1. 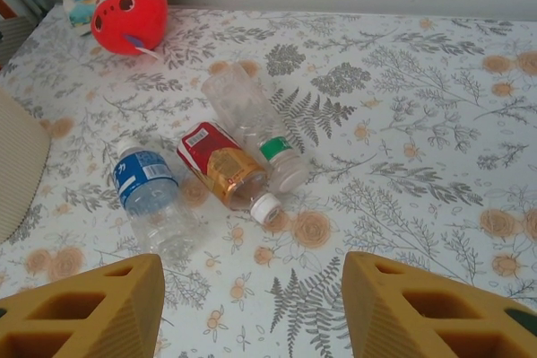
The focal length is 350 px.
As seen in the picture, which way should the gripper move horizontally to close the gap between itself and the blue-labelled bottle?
Left

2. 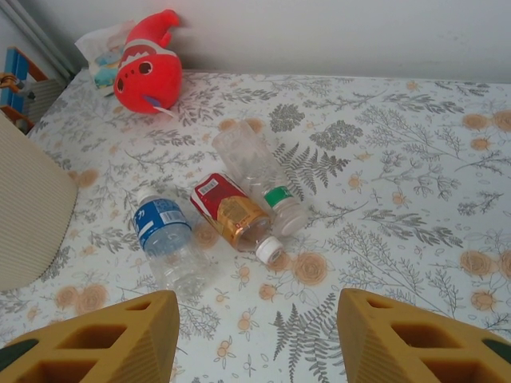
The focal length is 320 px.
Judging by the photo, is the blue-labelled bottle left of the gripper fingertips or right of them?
Left

